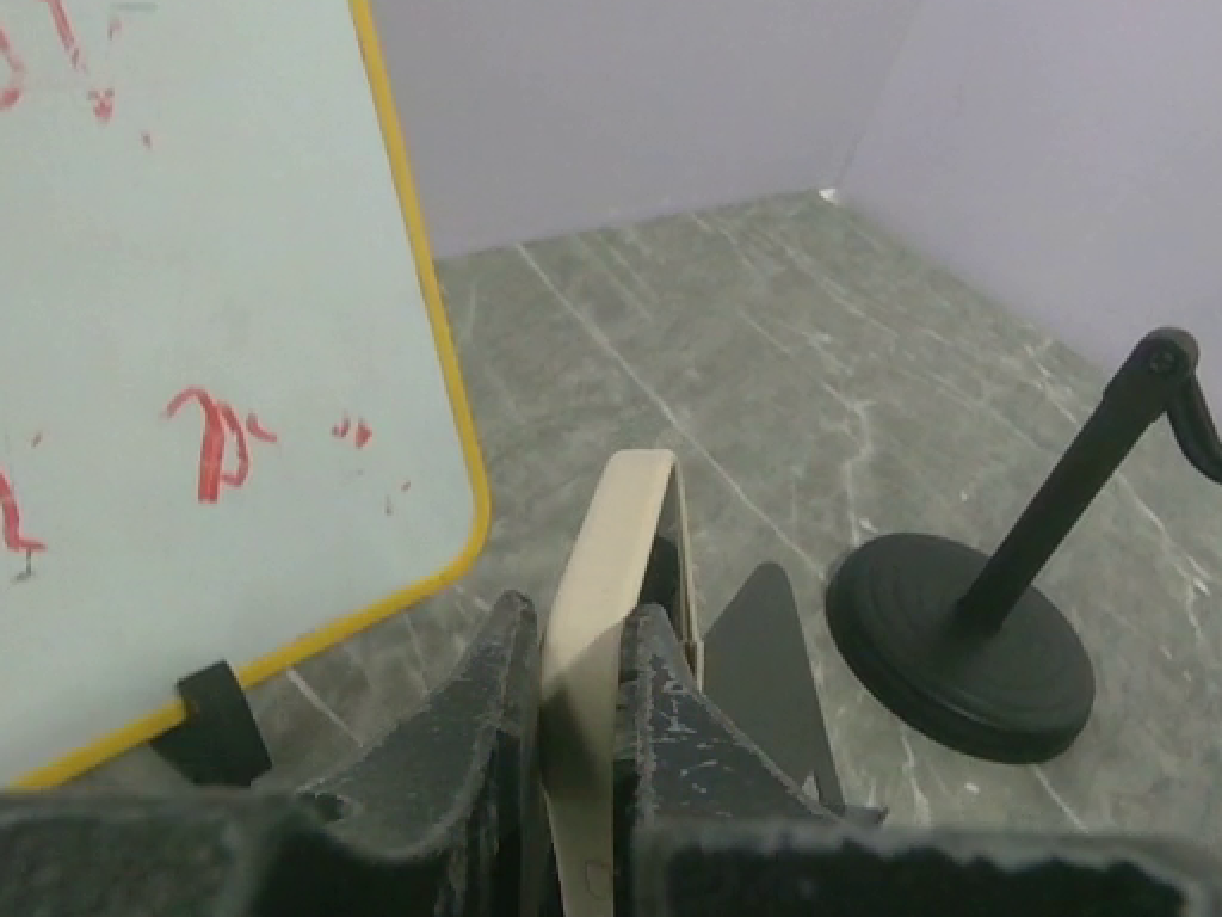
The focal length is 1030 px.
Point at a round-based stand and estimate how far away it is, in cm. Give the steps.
Position in the image: (994, 691)
Edges: (840, 564), (1079, 731)
Size in pixels = √((1079 − 840)² + (731 − 564)²) = 292 px
Actual size ≈ 10.9 cm
Distance = focal length × actual size ÷ size in pixels = 1030 × 10.9 ÷ 292 = 38.4 cm
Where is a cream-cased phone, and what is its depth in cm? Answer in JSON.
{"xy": [636, 521], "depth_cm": 15.8}
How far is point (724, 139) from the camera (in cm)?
67.8
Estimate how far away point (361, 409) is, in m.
0.302
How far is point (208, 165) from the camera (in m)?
0.266
